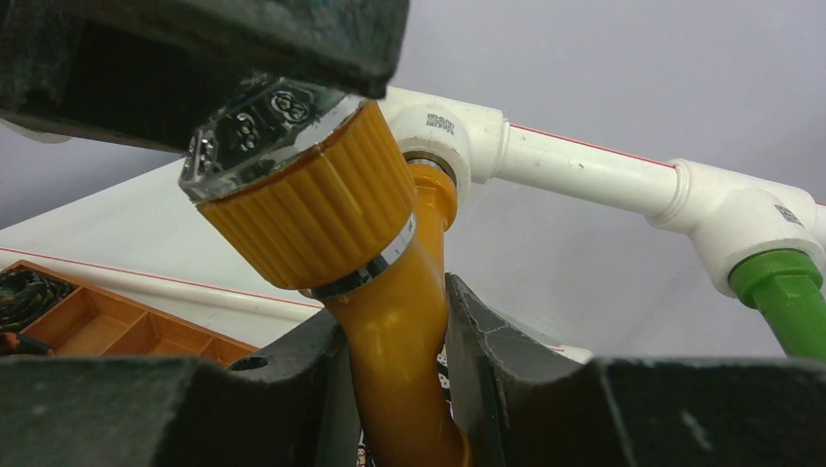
Q: Is the pipe at (554, 164) small enough across to fit a 0.9 centimetres opening?
A: no
Q: From where this photo was taken, how far away is the orange-yellow faucet at (334, 214)?
A: It's roughly 7.3 centimetres from the lens.
Q: How big is the pipe at (554, 164) along its longest side?
A: close to 7.9 centimetres
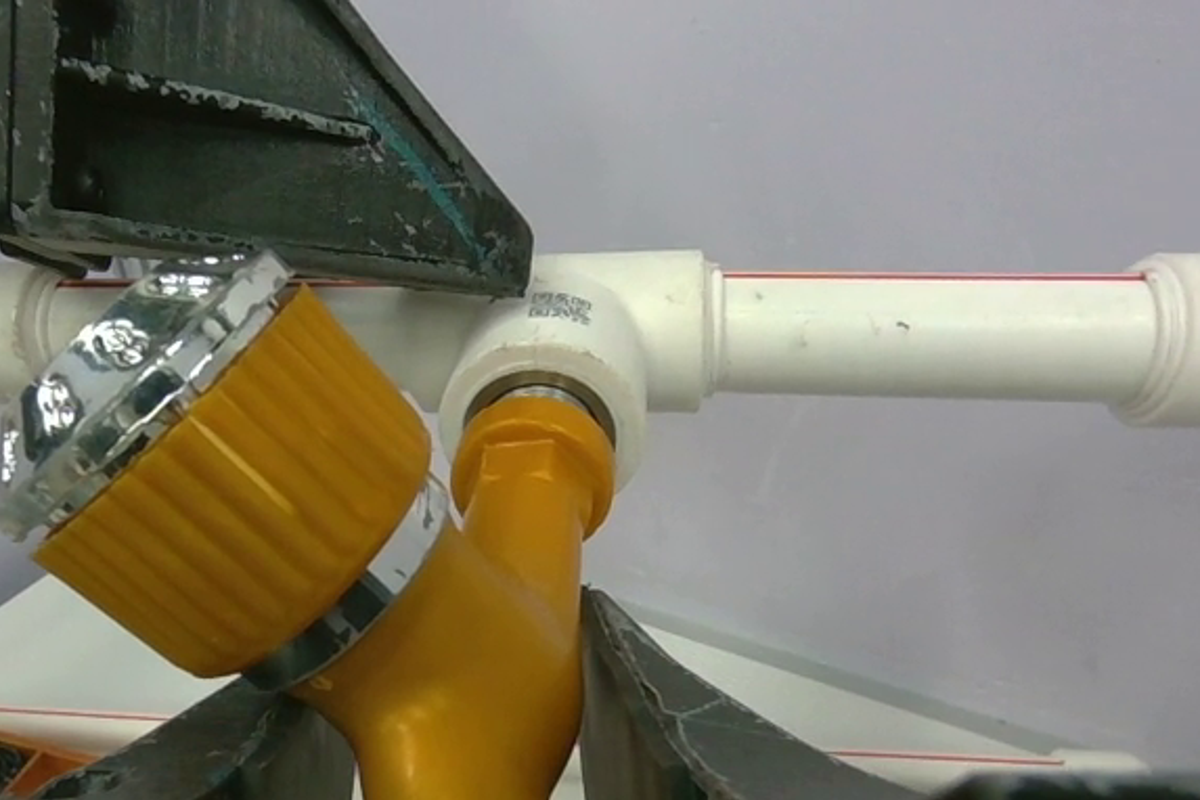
Q: From where this photo was taken, how far away is the orange-yellow faucet at (218, 451)?
A: It's roughly 7.4 centimetres from the lens.
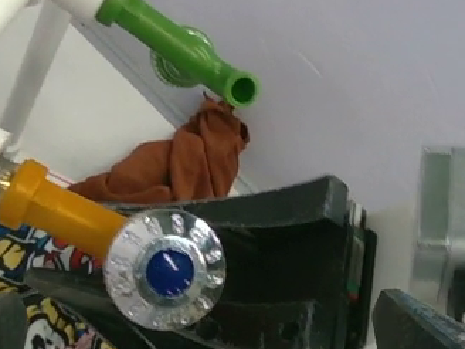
Q: From where this photo was taken, how far away is the green faucet?
A: It's roughly 34.0 centimetres from the lens.
